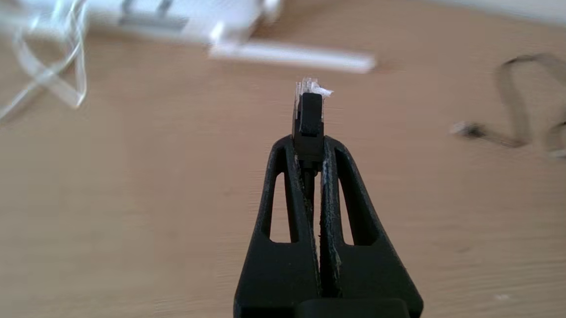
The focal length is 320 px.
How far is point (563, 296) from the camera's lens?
1.180 ft

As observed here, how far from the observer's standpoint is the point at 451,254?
0.334 meters

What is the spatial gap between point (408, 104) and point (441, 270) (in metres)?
0.185

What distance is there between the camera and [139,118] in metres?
0.286

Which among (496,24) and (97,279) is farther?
(496,24)

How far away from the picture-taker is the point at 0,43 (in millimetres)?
271

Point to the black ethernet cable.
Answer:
(307, 112)

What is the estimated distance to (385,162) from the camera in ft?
1.127

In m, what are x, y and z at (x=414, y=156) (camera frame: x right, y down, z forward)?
(0.146, -0.003, 0.357)

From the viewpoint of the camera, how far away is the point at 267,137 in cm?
31.4

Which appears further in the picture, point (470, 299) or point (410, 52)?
point (410, 52)

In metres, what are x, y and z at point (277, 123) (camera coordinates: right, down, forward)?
(-0.006, -0.036, 0.322)

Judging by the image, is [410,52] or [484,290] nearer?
[484,290]

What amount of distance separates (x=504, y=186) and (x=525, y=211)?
38 millimetres

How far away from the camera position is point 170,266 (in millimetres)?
260

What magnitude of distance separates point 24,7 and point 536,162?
0.576m

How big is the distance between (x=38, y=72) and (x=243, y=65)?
0.591 ft

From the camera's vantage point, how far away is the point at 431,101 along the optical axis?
0.386 metres
